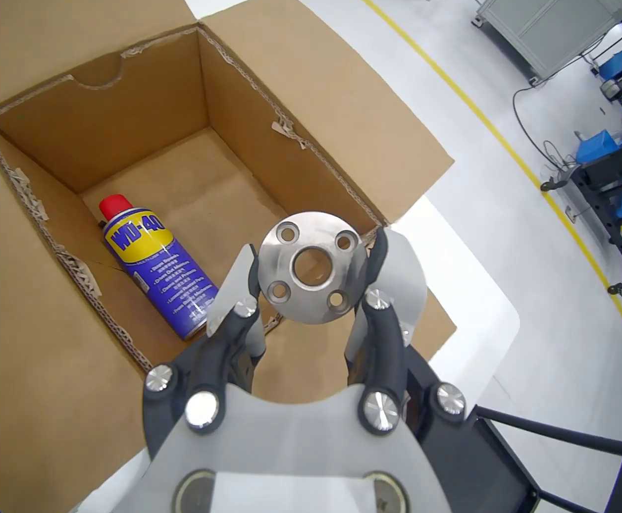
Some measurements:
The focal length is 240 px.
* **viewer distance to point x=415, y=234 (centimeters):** 44.4
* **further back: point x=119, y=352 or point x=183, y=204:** point x=183, y=204
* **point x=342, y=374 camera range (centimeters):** 19.8
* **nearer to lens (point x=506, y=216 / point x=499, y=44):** point x=506, y=216
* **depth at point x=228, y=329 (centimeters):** 8.1
